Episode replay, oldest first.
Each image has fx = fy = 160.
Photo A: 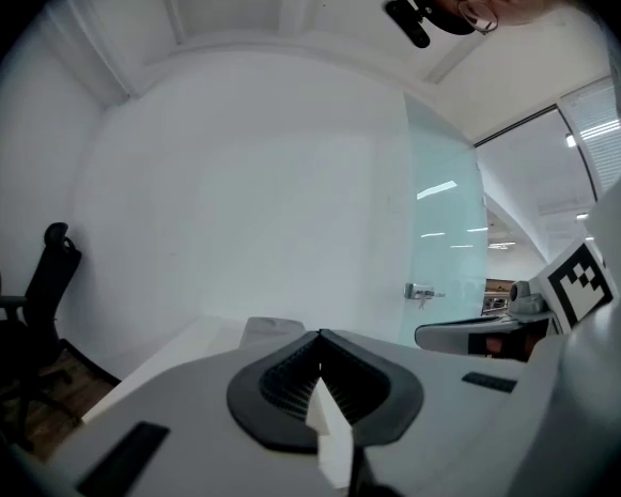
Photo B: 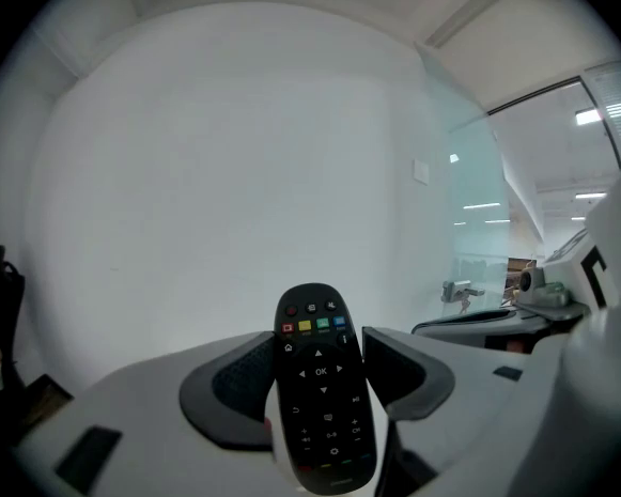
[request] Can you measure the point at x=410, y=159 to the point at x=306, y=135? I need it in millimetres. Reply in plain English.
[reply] Around 400 mm, point to point.
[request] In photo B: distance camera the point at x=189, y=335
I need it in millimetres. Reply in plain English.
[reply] 373 mm, roughly.
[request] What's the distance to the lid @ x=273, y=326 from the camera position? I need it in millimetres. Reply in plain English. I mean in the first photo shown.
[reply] About 485 mm from the camera.
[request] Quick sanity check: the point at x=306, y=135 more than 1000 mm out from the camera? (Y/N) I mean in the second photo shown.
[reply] N
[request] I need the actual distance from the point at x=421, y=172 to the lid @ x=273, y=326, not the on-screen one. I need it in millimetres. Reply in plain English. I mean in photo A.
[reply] About 1135 mm, straight-line.
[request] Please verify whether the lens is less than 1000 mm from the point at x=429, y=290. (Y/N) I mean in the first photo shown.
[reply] Y
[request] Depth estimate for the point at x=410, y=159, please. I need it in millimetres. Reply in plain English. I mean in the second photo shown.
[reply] It's roughly 509 mm from the lens.
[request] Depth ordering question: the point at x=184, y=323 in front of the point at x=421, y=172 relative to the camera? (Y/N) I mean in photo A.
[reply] Y
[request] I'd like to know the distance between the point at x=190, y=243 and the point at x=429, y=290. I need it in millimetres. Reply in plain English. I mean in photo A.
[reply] 1158 mm
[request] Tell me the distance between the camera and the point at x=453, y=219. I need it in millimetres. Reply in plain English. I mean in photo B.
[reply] Roughly 567 mm.
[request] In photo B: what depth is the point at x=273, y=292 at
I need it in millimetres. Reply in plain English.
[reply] Looks like 425 mm.
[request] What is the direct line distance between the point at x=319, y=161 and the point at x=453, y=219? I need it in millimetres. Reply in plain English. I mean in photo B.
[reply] Looks like 634 mm.
